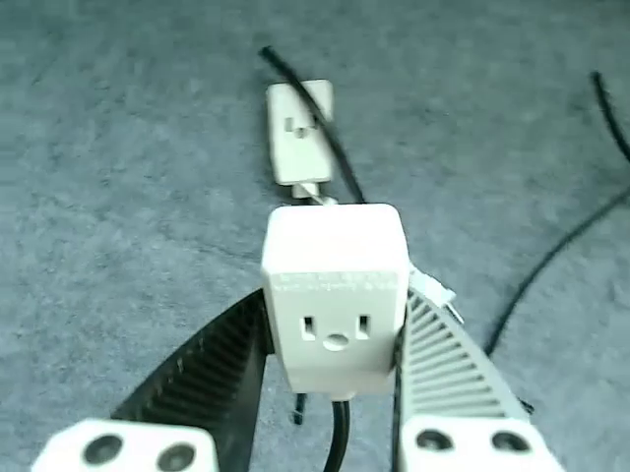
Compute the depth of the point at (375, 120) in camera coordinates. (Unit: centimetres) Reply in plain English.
It's about 23.2 centimeters away.
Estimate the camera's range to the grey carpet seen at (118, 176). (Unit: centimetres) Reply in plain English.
23.9 centimeters.
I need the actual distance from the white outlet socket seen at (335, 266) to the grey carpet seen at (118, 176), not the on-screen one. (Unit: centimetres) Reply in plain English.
About 18.0 centimeters apart.
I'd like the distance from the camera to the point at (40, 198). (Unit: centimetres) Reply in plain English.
I'd say 24.2 centimeters.
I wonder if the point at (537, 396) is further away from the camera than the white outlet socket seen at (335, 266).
Yep.
